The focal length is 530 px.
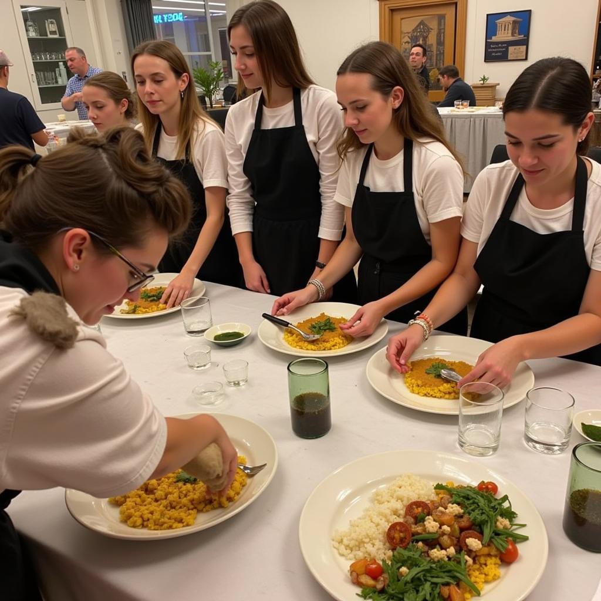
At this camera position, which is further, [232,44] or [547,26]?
[547,26]

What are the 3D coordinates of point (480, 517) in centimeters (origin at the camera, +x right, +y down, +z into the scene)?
(30, 36, 87)

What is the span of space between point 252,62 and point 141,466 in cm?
177

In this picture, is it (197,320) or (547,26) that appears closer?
(197,320)

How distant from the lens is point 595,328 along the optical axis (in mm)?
1396

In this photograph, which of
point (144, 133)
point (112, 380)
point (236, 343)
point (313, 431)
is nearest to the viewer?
point (112, 380)

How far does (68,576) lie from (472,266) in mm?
1392

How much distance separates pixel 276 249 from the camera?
8.04 feet

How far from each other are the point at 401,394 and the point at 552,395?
34 cm

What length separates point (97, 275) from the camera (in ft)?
3.01

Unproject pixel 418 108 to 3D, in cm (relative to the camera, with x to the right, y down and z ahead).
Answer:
(41, -67, 183)

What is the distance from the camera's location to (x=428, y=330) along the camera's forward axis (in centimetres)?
154

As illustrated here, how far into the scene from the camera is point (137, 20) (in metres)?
9.17

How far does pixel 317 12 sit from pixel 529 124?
381 inches

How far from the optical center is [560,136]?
1372mm

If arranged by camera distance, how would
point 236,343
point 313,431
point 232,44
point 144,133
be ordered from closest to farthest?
point 313,431
point 236,343
point 232,44
point 144,133

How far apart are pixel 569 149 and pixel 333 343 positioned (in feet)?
2.72

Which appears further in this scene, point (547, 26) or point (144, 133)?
point (547, 26)

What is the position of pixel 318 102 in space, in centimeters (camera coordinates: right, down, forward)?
(8, -82, 218)

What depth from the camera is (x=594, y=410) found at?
117 cm

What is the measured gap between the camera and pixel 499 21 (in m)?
8.12

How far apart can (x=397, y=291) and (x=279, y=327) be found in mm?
407

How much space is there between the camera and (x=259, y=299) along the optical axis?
2033 millimetres
